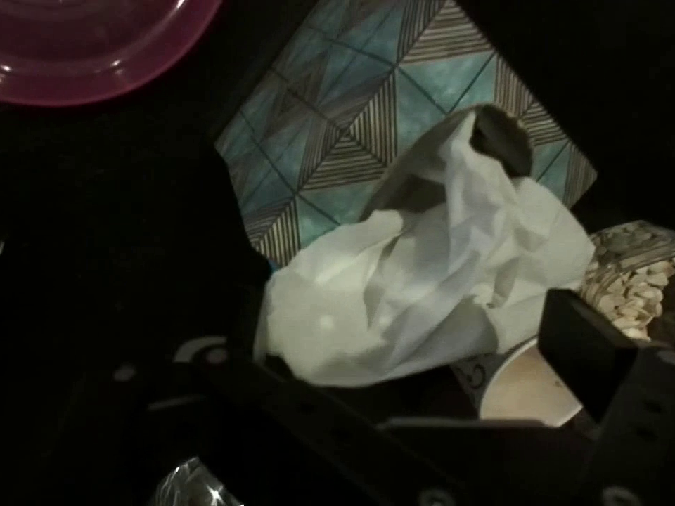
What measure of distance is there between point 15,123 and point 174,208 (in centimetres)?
9.1

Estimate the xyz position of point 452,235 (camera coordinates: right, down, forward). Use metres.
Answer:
(0.040, -0.006, 0.186)

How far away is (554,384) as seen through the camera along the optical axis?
1.071 feet

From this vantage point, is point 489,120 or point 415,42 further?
point 489,120

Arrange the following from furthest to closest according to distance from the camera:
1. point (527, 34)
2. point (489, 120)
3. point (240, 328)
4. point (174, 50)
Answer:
1. point (527, 34)
2. point (174, 50)
3. point (489, 120)
4. point (240, 328)

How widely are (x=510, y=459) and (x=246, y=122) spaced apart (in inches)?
8.07

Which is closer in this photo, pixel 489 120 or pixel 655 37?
pixel 489 120

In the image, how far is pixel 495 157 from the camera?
21.2cm

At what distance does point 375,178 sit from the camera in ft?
0.627

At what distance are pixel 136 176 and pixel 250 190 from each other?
10.9cm

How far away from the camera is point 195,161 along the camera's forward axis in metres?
0.292

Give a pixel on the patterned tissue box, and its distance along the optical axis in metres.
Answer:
(342,119), 0.184 metres

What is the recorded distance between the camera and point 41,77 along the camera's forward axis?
0.240 m

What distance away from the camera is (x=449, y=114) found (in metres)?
0.191

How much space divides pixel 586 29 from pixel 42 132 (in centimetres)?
33.2

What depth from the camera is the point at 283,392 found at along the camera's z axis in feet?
0.311

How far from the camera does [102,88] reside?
243mm

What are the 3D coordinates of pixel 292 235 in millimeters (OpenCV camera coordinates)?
(-17, -6, 190)
